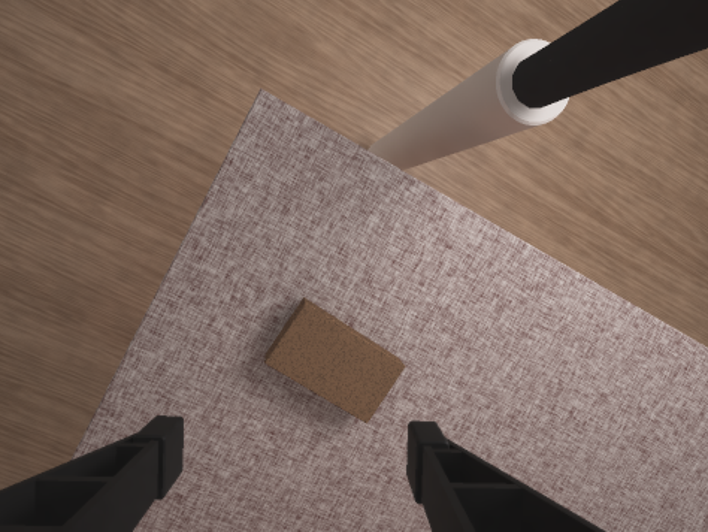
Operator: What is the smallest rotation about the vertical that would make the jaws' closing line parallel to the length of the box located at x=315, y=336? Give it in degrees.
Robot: 33
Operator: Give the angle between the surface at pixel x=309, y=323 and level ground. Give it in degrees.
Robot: 0
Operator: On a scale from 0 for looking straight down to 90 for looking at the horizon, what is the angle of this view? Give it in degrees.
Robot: 13
